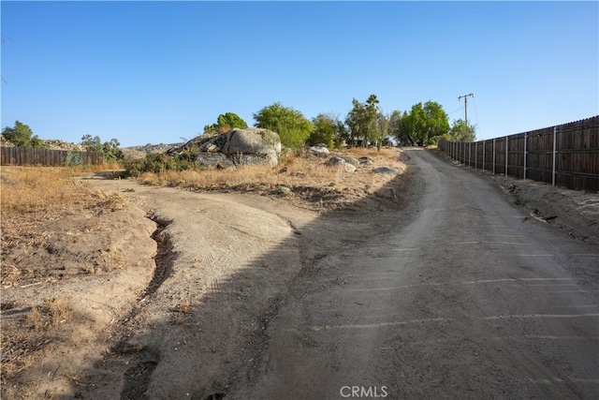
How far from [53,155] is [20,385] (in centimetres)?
3789

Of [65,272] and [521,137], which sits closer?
[65,272]

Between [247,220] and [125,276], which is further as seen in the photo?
[247,220]

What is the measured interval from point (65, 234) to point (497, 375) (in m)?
6.49

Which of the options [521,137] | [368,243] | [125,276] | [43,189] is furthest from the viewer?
[521,137]

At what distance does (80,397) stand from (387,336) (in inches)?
109

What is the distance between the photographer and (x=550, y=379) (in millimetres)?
3176

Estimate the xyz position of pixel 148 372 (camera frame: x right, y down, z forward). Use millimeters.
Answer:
(-1358, 1547, 3574)

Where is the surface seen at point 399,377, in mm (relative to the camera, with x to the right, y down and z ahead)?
(827, 1476, 3301)

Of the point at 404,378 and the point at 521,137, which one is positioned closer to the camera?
the point at 404,378

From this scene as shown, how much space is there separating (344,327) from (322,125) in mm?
45542

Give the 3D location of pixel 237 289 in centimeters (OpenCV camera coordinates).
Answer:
(-82, 118, 521)

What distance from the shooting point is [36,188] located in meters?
10.1

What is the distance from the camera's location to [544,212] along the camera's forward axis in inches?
421

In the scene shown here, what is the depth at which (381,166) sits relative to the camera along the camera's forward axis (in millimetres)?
22703

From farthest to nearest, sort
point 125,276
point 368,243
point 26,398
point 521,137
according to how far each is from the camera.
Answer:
point 521,137, point 368,243, point 125,276, point 26,398

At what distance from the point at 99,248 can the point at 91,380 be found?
10.6ft

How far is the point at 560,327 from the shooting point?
402cm

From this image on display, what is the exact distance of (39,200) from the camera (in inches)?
343

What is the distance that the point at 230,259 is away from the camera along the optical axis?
6.34m

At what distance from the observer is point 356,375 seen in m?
3.38

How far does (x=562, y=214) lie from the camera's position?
9.53 meters

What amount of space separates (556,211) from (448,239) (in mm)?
4362
